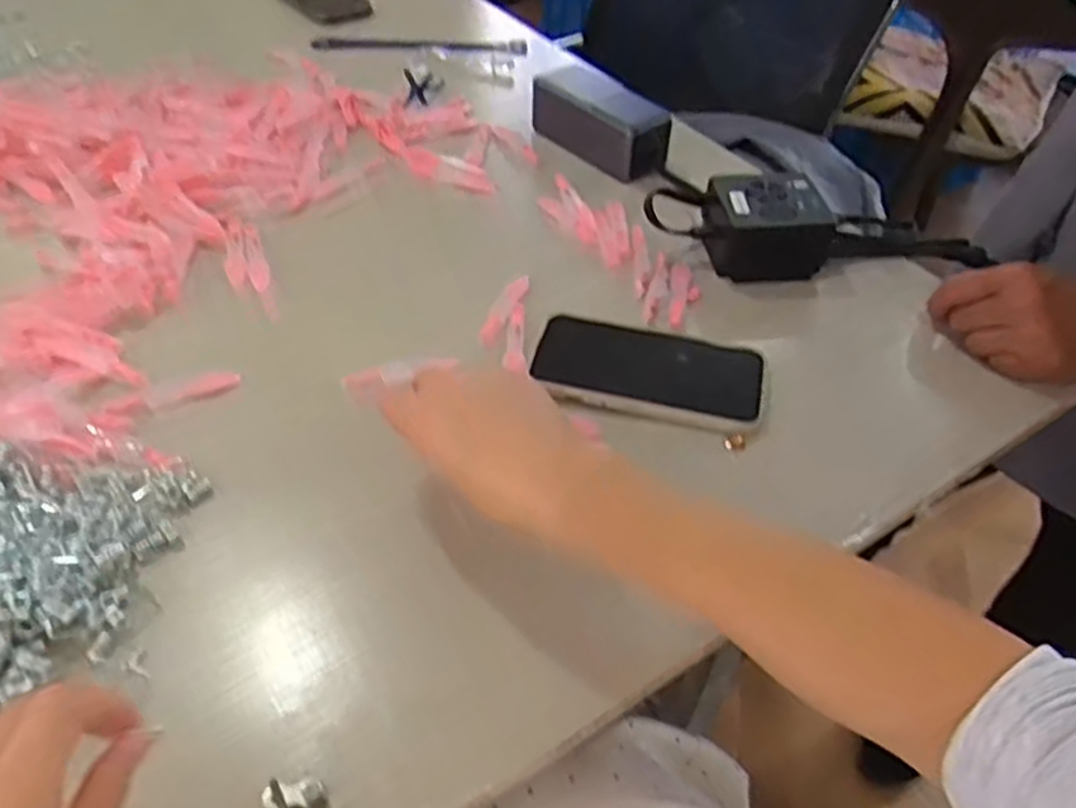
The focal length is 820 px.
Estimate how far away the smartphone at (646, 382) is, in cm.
51.6
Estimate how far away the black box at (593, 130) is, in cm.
70.9
